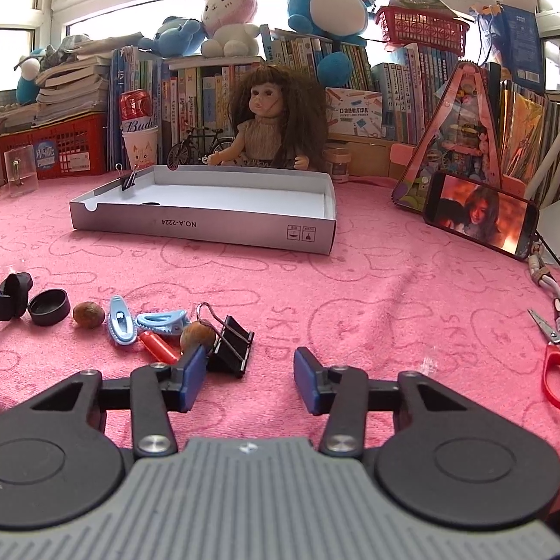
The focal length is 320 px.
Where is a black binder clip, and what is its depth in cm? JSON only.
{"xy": [228, 356], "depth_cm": 16.7}
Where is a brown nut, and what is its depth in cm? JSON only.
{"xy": [89, 313], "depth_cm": 18.9}
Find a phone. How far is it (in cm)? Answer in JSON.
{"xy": [474, 210], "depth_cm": 34.7}
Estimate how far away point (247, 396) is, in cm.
15.8
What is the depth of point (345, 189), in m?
0.539
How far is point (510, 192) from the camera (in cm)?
33.7
